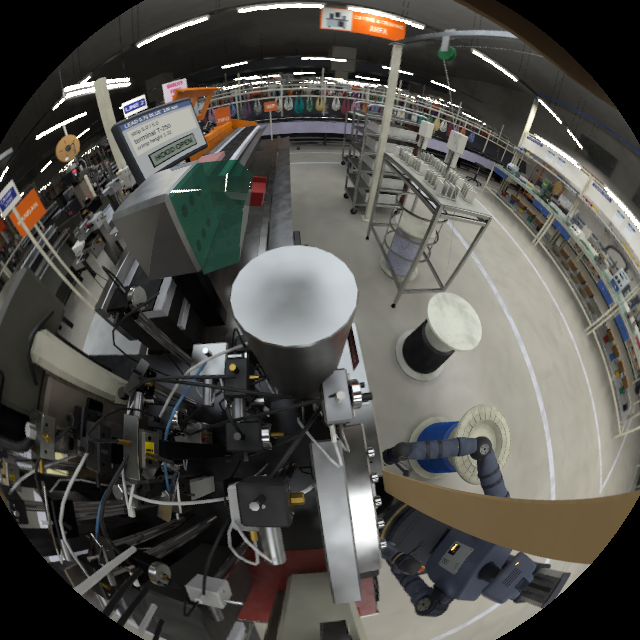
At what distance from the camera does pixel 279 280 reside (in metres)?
0.183

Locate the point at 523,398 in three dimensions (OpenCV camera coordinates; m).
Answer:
(1.786, 0.689, 1.253)

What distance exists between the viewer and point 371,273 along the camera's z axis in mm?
1855

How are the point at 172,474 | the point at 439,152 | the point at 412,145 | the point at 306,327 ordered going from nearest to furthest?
the point at 306,327 < the point at 172,474 < the point at 412,145 < the point at 439,152

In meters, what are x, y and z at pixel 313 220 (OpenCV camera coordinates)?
(-0.071, -1.092, 2.246)

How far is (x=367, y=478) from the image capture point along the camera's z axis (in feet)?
1.017

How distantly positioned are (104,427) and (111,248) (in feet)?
1.801

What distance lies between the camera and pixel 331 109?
10.983 feet

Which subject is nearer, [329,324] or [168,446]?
[329,324]

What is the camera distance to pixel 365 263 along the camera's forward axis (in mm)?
1917

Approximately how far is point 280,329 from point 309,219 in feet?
7.797

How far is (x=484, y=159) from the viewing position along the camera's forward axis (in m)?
3.726

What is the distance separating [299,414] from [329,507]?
32.0 cm

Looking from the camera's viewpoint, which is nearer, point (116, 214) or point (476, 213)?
point (116, 214)

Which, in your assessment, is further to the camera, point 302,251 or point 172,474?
point 172,474

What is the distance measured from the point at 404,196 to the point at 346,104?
11.985ft

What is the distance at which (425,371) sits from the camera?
131.6cm

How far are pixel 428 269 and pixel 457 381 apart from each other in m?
1.109

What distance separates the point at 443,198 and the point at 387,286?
3.086 ft

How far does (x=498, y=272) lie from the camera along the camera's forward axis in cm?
204.0

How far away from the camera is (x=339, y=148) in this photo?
4014mm

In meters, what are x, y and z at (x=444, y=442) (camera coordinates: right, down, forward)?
(0.441, 0.434, 0.608)

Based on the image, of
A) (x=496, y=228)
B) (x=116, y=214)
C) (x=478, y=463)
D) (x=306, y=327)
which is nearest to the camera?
(x=306, y=327)
